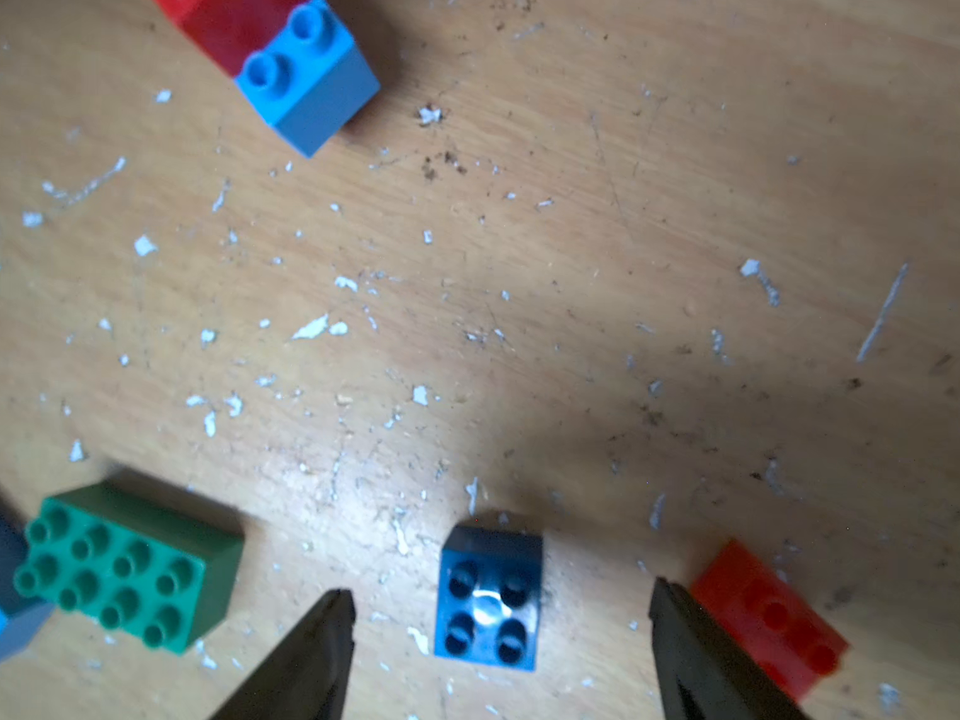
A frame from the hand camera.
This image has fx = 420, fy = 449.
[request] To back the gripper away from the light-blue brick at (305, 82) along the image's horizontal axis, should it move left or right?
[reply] right
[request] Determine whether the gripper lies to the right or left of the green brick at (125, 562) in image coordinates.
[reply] right
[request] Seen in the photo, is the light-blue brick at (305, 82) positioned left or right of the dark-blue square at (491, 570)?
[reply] left
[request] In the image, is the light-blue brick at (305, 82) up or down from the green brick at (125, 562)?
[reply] up
